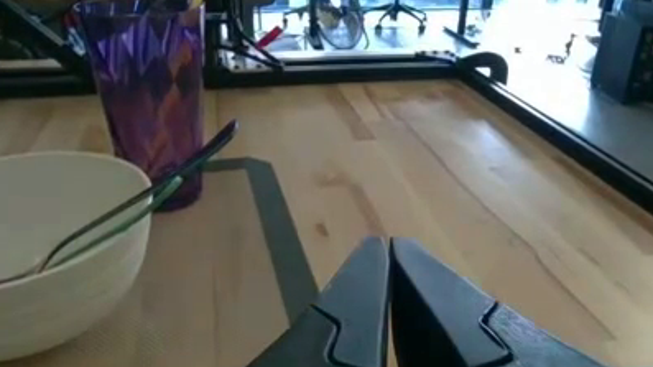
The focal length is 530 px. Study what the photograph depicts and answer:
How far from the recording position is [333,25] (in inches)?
166.12

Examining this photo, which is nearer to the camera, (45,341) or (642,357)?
(45,341)

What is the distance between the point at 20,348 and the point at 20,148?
0.34 metres

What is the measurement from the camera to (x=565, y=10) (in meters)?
4.52

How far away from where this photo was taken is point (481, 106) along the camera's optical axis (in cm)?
67.6

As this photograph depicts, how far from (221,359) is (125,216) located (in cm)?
10.2

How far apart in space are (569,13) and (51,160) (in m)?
4.89

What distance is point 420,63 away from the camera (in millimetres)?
782

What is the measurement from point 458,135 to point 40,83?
516mm

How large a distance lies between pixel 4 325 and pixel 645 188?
0.47 meters

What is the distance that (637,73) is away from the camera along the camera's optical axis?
10.128 feet

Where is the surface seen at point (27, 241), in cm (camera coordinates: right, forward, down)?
(-18.8, 34.3, 3.6)

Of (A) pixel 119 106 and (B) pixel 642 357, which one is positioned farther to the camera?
(A) pixel 119 106

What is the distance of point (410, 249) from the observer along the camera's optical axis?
0.10m

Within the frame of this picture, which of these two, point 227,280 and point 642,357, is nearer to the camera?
point 642,357

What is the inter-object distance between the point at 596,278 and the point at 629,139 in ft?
8.94

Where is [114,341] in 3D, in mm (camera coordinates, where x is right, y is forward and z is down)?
(-120, 309, 89)

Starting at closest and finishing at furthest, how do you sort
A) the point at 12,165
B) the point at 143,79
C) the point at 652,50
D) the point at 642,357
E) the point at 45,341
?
the point at 45,341, the point at 642,357, the point at 12,165, the point at 143,79, the point at 652,50

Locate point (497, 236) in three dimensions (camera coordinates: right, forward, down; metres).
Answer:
(0.131, 0.407, 0.040)

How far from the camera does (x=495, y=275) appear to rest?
0.36 meters

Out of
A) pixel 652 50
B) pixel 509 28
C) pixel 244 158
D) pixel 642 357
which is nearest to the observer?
pixel 642 357

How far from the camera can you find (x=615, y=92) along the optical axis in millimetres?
3207

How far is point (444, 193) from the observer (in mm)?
468
